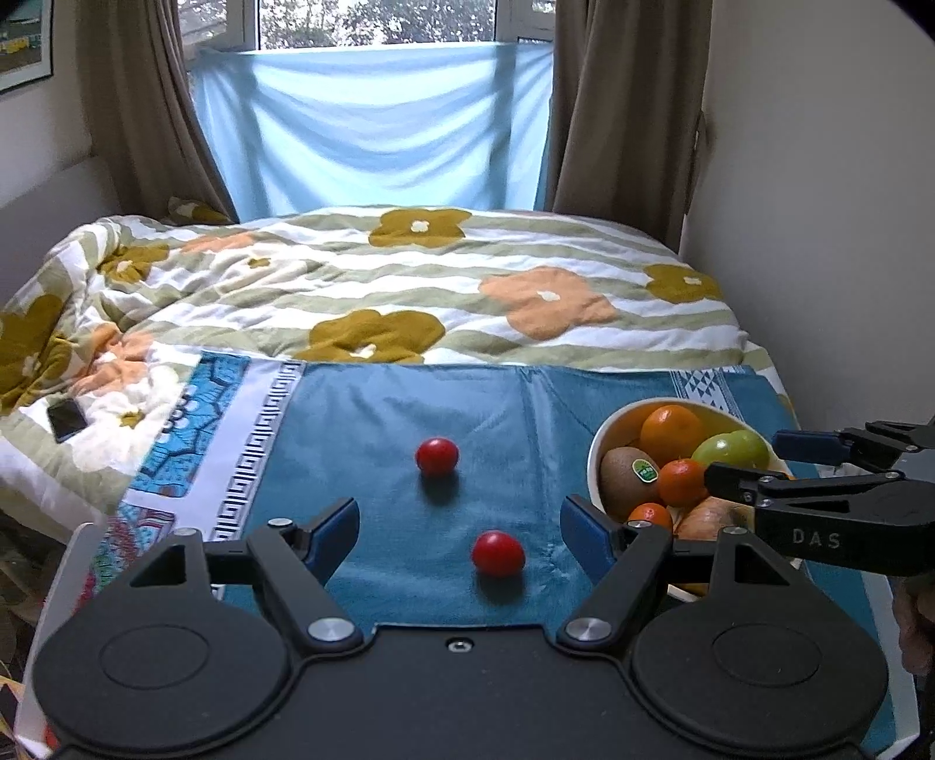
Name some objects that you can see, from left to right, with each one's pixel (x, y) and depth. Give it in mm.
floral striped blanket: [99, 349], 742 mm
red cherry tomato: [436, 456], 329 mm
light blue cloth: [463, 125], 1327 mm
red cherry tomato: [494, 553], 270 mm
light blue cloth: [524, 435], 375 mm
white bowl: [623, 427], 349 mm
brown kiwi: [628, 477], 292 mm
brown curtain: [629, 75], 1009 mm
orange fruit: [655, 513], 257 mm
orange fruit: [671, 432], 316 mm
orange fruit: [681, 484], 263 mm
green apple: [740, 448], 271 mm

